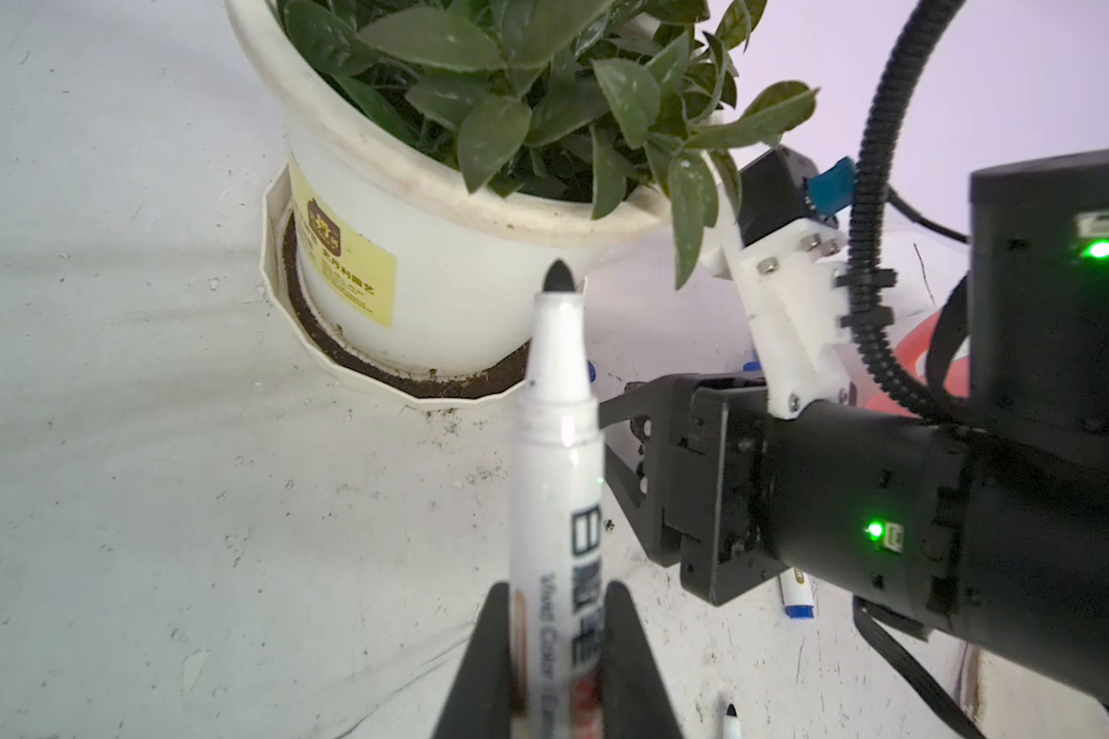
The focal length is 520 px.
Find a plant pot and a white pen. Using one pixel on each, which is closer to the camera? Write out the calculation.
Plant pot: at (423, 261), depth ≈ 17.2 cm
White pen: at (557, 443), depth ≈ 7.0 cm
Depths: 7.0 < 17.2
Closer to the camera: white pen
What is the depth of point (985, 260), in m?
0.13
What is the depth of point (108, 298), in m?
0.22
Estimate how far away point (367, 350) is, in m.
0.24
